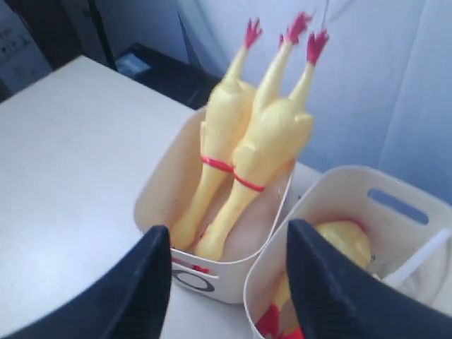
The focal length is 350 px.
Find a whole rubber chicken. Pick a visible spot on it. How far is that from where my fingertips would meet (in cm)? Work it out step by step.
Where the fingertips would meet: at (229, 253), depth ~ 12.0 cm
Whole rubber chicken: at (228, 109), depth ~ 46.7 cm
Forward = object depth - fingertip depth = 46.7 - 12.0 = 34.7 cm
Right of the fingertips ~ 0.3 cm
Down from the fingertips ~ -9.6 cm
Total distance = sqrt(forward**2 + right**2 + down**2) = sqrt(34.7**2 + 0.3**2 + (-9.6)**2) = 36.0 cm
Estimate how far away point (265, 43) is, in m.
0.747
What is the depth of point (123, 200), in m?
0.631
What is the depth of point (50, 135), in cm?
76.8
